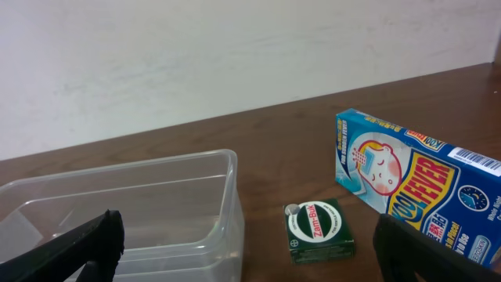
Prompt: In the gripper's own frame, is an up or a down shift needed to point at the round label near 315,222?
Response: down

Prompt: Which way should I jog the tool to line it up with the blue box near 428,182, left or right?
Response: right

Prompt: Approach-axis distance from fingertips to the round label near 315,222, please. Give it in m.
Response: 0.137 m

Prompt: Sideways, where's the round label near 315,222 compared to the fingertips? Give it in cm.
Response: 7.1 cm to the right

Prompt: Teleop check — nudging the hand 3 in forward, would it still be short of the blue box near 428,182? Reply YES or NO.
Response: YES

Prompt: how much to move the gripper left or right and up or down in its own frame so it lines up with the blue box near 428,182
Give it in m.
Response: 0.161 m to the right and 0.057 m down

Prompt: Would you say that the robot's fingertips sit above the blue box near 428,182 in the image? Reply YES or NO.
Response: NO

